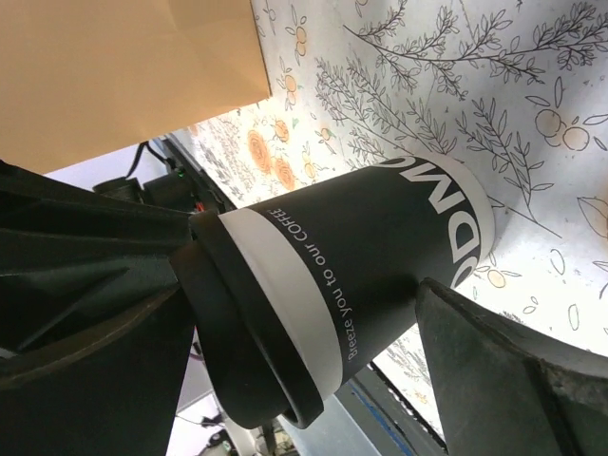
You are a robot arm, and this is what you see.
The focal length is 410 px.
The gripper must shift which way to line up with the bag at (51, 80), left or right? left
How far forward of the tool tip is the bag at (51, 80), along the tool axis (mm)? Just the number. 125
